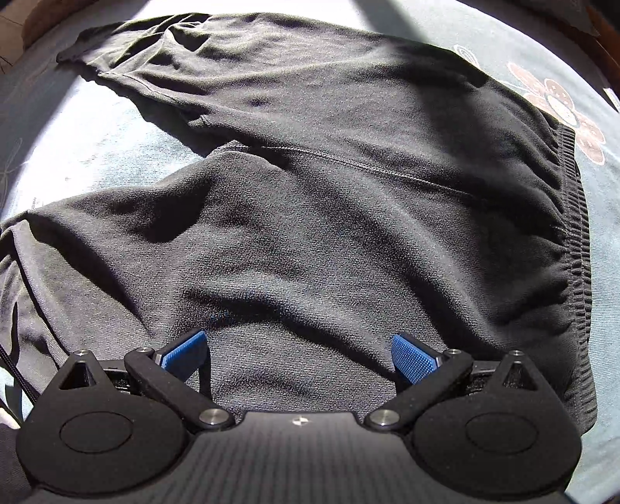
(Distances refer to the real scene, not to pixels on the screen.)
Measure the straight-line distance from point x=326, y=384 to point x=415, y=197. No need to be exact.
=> 10 centimeters or so.
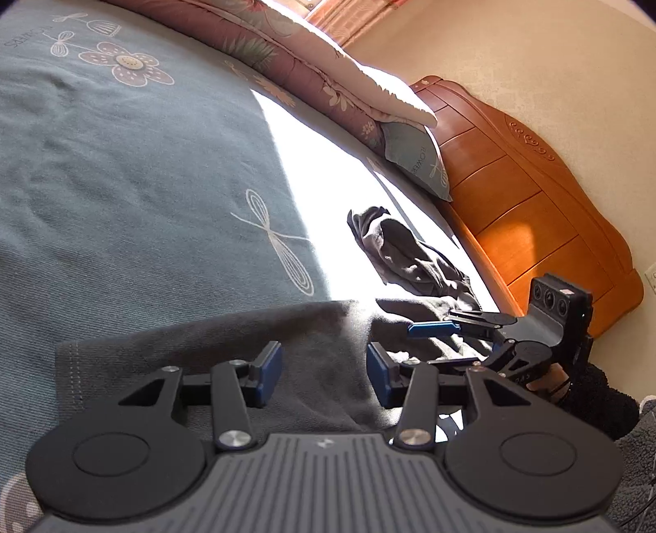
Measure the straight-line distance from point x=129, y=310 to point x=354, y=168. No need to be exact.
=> 60 centimeters or so.
